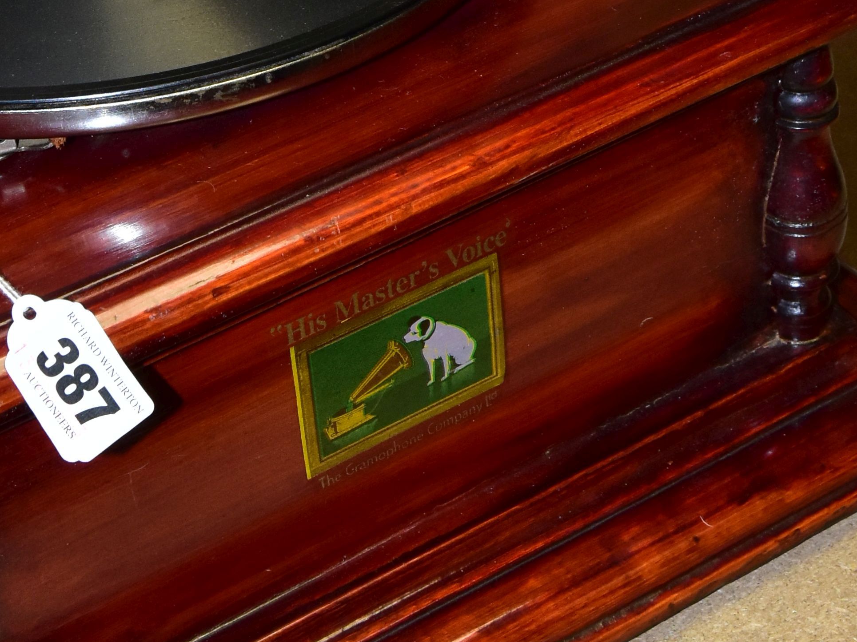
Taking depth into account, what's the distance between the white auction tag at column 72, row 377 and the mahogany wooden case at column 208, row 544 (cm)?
roughly 10.7 cm
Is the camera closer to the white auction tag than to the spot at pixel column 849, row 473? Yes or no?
yes
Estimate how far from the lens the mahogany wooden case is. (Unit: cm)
The camera is 79.2 cm from the mahogany wooden case.
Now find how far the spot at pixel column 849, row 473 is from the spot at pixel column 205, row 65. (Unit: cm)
It's about 25.9 cm.
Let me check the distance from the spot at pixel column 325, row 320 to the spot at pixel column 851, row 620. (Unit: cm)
My estimate is 20.1 cm.
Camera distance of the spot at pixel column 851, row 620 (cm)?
Roughly 83.6 cm from the viewpoint.
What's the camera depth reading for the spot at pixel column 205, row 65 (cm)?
I'd estimate 74.8 cm.
